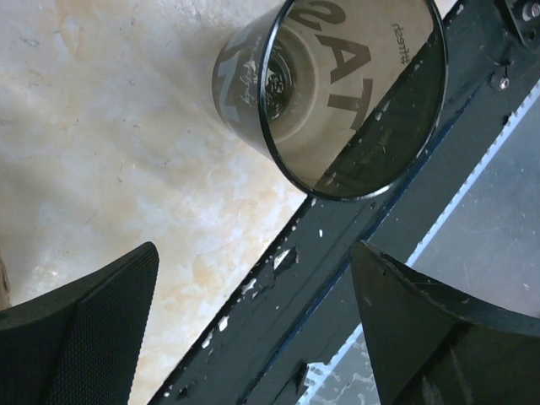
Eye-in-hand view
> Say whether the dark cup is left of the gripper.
no
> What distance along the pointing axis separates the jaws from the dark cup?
approximately 10.9 cm
